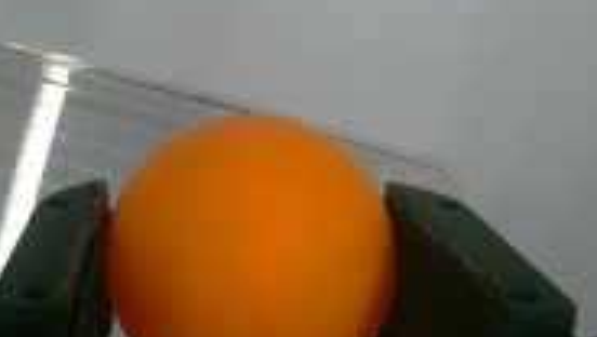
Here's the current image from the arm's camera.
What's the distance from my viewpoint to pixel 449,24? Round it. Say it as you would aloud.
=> Twenty-eight centimetres.
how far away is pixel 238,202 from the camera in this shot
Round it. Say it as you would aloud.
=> Eight centimetres.
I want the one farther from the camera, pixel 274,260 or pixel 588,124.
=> Pixel 588,124.
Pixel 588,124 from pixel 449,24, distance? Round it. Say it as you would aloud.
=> Six centimetres.
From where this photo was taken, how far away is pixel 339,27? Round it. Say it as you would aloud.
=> Twenty-eight centimetres.
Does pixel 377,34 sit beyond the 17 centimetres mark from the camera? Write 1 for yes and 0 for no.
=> 1
